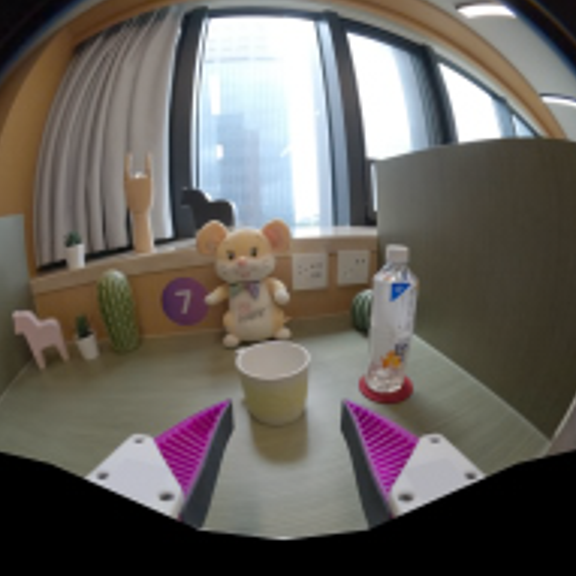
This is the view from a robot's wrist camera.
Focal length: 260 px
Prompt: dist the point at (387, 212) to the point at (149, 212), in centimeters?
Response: Straight line: 60 centimeters.

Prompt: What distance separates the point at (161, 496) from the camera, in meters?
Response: Somewhere near 0.06 meters.

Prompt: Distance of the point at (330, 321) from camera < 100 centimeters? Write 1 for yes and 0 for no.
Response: 1

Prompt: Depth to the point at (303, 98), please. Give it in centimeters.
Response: I'd say 110 centimeters.

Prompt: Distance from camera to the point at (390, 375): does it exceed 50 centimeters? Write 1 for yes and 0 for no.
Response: 0

